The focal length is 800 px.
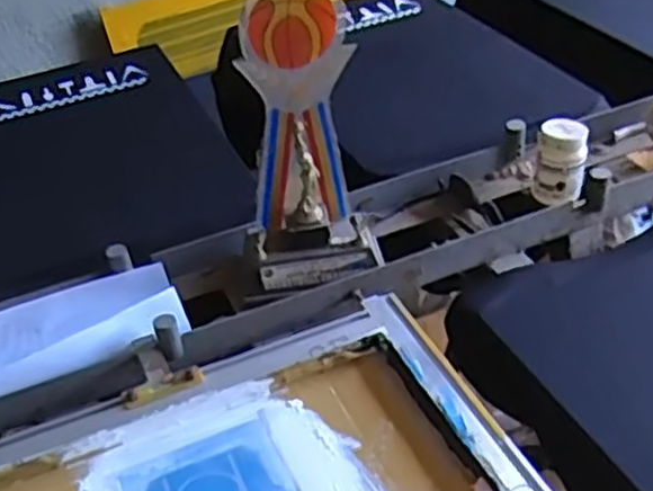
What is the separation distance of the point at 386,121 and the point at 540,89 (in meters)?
0.407

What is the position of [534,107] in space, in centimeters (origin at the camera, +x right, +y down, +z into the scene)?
(37.4, -24.7, 148.7)

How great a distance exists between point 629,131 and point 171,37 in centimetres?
147.5

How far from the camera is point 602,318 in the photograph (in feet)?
3.030

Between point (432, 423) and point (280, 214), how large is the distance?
1.087 ft

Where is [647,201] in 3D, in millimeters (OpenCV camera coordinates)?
(426, -57, 1088)

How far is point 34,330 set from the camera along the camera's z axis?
3.123 feet

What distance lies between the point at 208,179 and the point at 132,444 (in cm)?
49.2

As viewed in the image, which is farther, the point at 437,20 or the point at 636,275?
the point at 437,20

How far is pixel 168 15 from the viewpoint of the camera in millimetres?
2276

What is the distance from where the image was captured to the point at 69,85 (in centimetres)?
151.4

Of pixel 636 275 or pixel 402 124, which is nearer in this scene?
pixel 636 275

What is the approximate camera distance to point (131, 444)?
78.1cm

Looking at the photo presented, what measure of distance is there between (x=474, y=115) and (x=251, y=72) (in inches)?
33.31

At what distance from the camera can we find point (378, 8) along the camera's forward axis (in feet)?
5.706

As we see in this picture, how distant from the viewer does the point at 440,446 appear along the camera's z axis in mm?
757

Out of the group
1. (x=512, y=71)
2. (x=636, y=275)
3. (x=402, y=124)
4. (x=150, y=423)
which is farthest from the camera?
(x=402, y=124)

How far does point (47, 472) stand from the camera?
75.8cm

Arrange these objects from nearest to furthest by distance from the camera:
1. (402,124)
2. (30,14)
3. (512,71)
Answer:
(512,71) → (402,124) → (30,14)

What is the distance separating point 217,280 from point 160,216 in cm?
19.7

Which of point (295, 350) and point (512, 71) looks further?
point (512, 71)

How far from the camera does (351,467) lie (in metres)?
0.746

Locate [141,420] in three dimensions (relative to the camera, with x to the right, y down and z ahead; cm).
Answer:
(-18.7, 17.7, 78.7)
